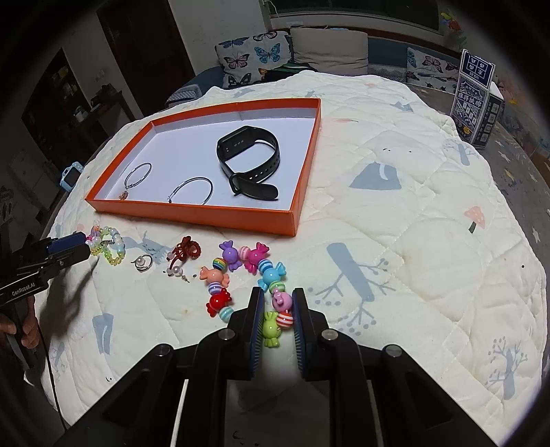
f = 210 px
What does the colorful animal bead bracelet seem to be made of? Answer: Plastic beads
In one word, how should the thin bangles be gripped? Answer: Gently
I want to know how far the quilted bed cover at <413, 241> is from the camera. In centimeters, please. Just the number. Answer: 12.7
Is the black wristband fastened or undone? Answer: Fastened in a loop
